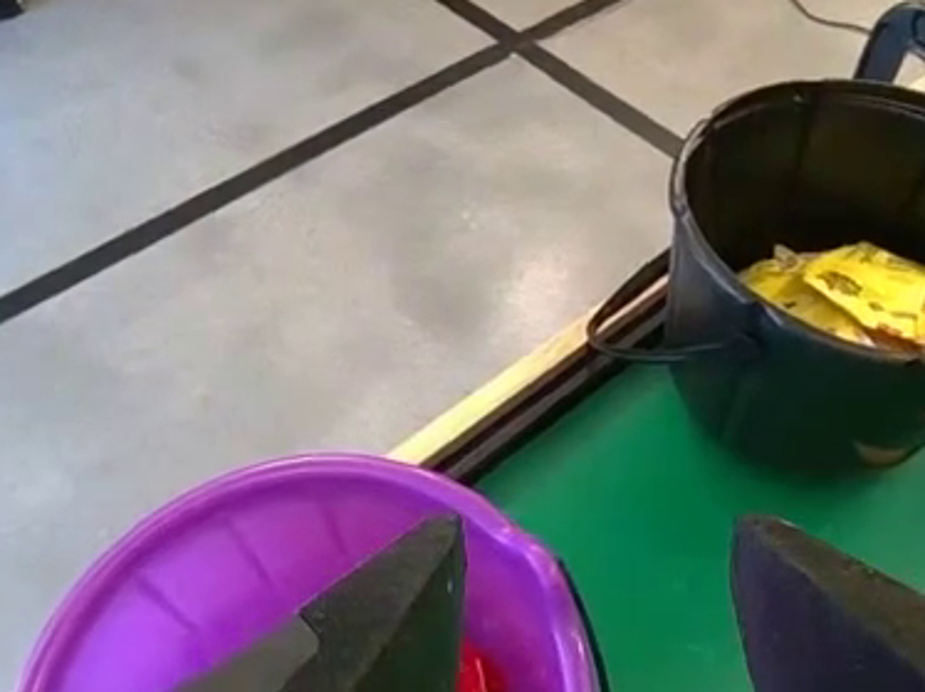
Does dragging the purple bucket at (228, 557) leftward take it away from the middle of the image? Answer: yes
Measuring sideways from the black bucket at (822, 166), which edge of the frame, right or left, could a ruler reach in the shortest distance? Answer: right
